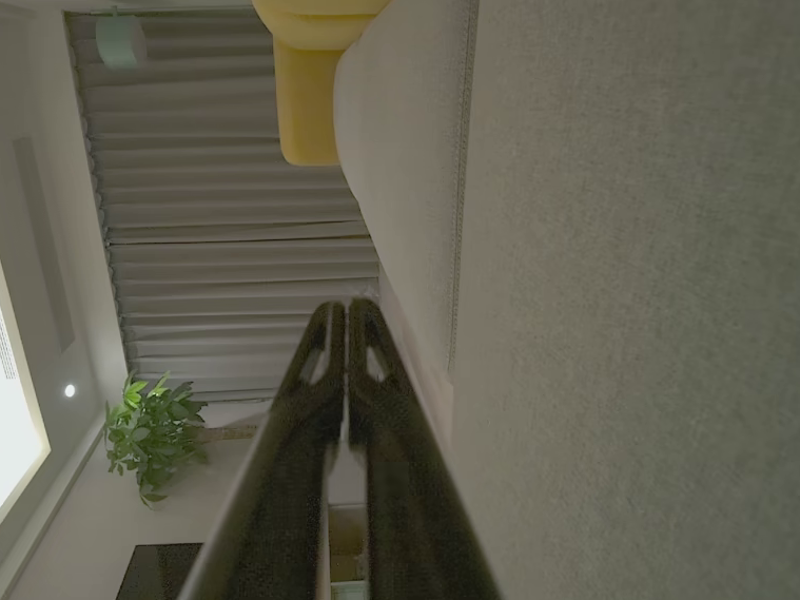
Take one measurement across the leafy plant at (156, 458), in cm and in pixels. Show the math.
Real span ≈ 74.0 cm
Opposite edges: (152, 388), (159, 499)
Span in pixels = √((159 - 152)² + (499 - 388)²) = 111 px
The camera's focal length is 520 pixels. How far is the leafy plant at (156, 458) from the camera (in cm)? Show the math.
Depth = focal length · real span / span in pixels = 520 · 74.0 / 111 = 346.7 cm
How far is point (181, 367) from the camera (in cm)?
435.9
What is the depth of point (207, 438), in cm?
379.4
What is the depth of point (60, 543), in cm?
310.3
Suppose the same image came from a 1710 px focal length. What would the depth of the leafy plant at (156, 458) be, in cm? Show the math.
Depth = focal length · real span / span in pixels = 1710 · 74.0 / 111 = 1140.0 cm
